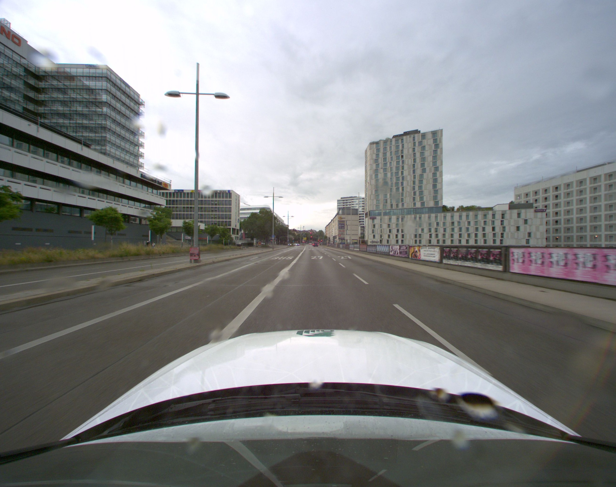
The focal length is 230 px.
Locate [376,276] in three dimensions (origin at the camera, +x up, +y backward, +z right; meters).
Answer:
(-1.50, -10.13, 2.83)

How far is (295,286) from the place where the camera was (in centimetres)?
824

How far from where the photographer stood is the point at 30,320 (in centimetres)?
475

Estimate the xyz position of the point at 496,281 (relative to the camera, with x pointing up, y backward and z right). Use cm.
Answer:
(-135, -792, 633)

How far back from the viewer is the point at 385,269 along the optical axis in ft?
42.8

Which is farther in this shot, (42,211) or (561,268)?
(42,211)

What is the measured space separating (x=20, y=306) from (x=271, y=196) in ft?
164

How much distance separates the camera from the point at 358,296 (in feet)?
21.5

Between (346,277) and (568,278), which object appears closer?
(568,278)

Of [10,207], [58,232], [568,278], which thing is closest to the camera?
[568,278]

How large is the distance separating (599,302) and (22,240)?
54.9 metres

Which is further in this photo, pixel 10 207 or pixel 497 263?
pixel 10 207

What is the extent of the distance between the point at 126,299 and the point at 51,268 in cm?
1725

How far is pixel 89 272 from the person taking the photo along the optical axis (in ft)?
45.9

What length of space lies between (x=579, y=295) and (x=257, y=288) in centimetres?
874

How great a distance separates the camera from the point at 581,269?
19.9ft

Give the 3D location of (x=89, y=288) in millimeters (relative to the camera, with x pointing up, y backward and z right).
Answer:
(-1531, -7798, -7537)

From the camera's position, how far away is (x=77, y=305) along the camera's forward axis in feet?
19.6

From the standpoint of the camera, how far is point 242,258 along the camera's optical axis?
24.2 metres

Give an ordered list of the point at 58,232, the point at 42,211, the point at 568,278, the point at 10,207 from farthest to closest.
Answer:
the point at 42,211
the point at 58,232
the point at 10,207
the point at 568,278

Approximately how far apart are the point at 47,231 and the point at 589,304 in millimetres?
56536

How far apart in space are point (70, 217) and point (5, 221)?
1184 inches

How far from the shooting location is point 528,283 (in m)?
7.43
